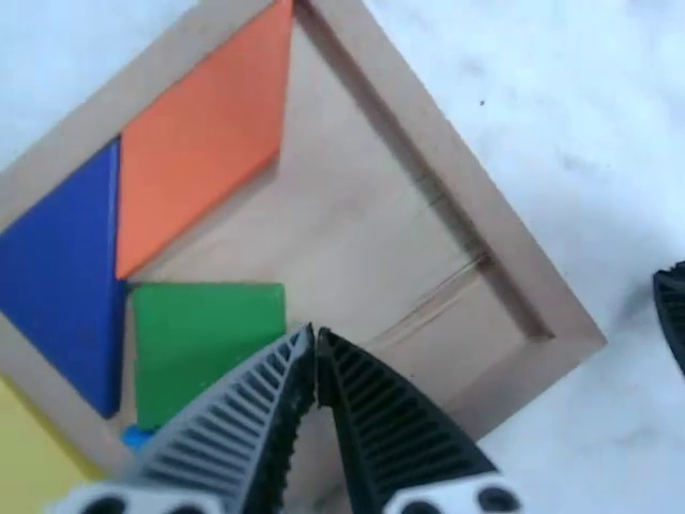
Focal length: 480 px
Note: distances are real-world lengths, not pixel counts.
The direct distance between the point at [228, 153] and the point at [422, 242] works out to 0.05 m.
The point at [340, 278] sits 0.13 m from the camera.
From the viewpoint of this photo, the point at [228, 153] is 0.11 m away.
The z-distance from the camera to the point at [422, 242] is 0.13 m.
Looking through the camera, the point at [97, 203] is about 0.11 m away.
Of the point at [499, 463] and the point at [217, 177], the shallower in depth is the point at [217, 177].
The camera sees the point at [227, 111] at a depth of 0.11 m.
